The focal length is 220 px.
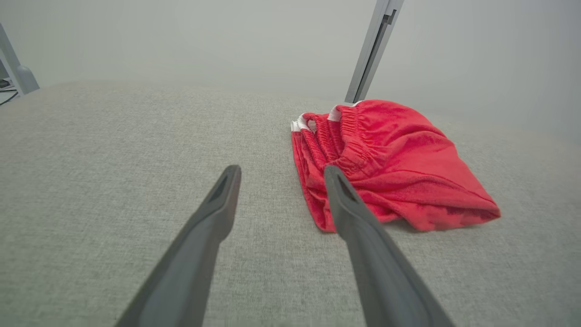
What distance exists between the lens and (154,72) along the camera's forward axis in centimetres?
61.4

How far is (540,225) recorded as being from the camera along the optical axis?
0.207 metres

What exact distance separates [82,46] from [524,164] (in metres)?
0.965

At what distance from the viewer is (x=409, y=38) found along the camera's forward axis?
595mm

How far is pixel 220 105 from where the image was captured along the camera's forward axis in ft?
1.015

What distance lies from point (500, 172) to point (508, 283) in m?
0.163

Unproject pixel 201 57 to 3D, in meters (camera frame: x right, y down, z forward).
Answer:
(-0.240, -0.267, 0.594)

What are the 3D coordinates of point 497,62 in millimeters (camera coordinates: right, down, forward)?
(603, -276, 627)

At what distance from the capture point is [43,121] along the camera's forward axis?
23.8cm

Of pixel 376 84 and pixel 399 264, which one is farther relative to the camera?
pixel 376 84

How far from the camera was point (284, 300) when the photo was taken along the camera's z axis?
133 mm

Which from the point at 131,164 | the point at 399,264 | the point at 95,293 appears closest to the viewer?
the point at 399,264

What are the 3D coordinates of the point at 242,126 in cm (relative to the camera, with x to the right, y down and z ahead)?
(-5.8, -3.7, 26.9)

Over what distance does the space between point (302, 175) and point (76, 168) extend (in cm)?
19.9

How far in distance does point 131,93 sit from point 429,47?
27.98 inches

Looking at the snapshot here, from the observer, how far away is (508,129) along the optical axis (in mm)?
402

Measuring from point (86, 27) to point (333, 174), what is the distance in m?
0.772

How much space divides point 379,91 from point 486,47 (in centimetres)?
31.0

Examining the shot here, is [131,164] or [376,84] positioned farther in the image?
[376,84]

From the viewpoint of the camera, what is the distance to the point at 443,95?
689mm

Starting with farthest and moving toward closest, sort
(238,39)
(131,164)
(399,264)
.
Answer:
(238,39) → (131,164) → (399,264)

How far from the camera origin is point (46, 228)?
14.4 centimetres
